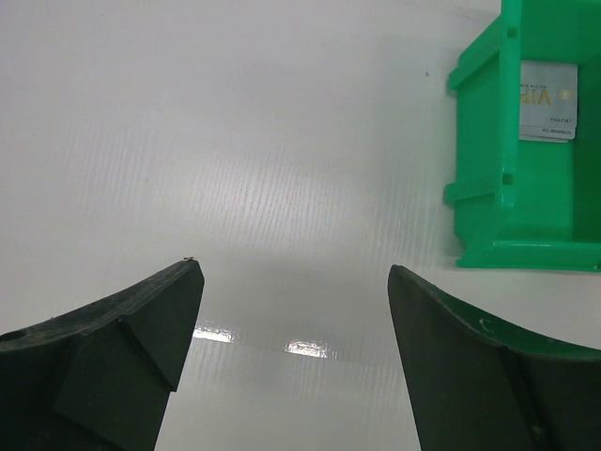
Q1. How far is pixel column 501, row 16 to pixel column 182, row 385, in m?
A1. ~0.327 m

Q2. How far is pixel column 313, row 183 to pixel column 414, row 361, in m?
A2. ~0.192 m

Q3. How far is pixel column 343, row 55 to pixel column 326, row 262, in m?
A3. ~0.165 m

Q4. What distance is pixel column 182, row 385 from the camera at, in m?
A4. ~0.272 m

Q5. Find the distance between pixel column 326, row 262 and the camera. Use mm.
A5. ~283 mm

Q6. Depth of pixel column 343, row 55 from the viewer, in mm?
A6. ~292 mm

